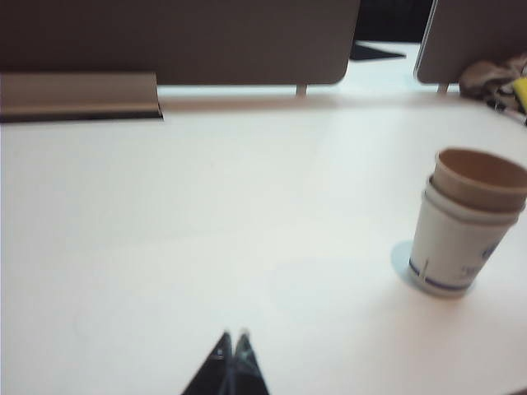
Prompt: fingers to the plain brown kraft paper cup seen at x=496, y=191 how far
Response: about 23.9 centimetres

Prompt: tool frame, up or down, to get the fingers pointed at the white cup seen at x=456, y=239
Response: down

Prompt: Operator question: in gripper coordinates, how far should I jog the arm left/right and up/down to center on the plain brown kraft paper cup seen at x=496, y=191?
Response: 16.5 centimetres right / 4.3 centimetres down

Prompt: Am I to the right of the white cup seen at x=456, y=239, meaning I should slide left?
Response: no

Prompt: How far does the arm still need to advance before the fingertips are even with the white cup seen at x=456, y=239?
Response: about 17.6 centimetres

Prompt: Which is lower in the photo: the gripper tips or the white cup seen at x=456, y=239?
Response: the gripper tips

